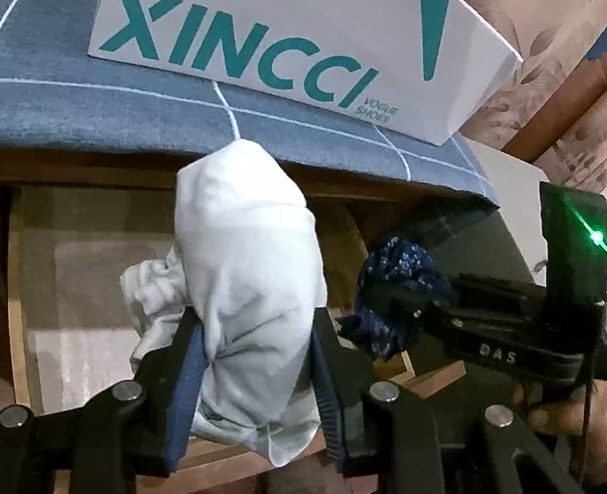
Query: what is distance between the surface at (x=100, y=14) and the surface at (x=515, y=199)
Give it in inches. Number only.
Result: 21
Query: The surface at (x=515, y=199) vs the surface at (x=493, y=357): how much deeper into the scene is the first? Give it in inches. Number only.
Result: 12
Query: i need the depth for the surface at (x=378, y=342)
Give it in inches. Number only.
Result: 10
Query: Find the depth of the surface at (x=396, y=246). Give it in inches. Number only.
Result: 11
Query: Which sits closer to the camera, the surface at (x=479, y=151) or the surface at (x=100, y=14), in this frame?
Result: surface at (x=100, y=14)
Query: The surface at (x=49, y=63) is how far from the camera? Give it in inches. Number only.
Result: 5
